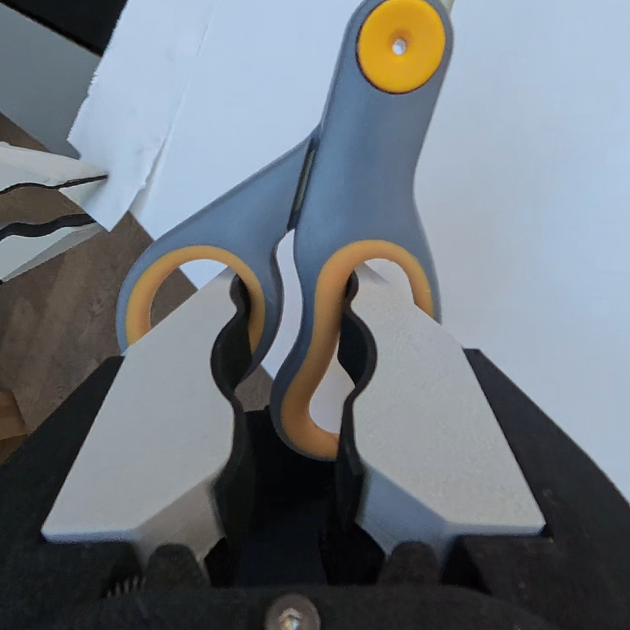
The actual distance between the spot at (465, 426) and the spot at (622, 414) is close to 0.08 m.
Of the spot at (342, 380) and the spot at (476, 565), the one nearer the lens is the spot at (476, 565).
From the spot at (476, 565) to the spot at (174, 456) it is 0.05 m.
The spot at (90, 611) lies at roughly 0.05 m from the camera.
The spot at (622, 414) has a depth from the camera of 0.14 m.
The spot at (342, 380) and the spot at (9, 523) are 0.13 m apart.
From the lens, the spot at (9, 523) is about 0.06 m away.
